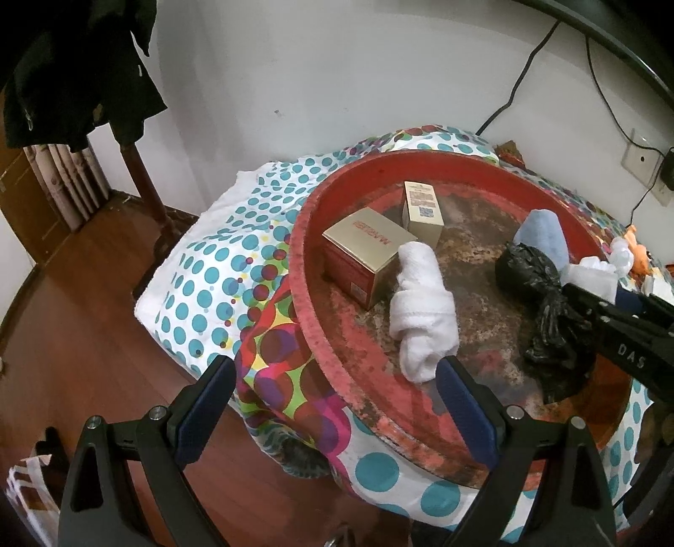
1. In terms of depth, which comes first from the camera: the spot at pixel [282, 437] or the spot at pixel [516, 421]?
the spot at pixel [516, 421]
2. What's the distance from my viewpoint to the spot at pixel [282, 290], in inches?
7.5 in
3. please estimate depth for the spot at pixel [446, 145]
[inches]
12.2 in
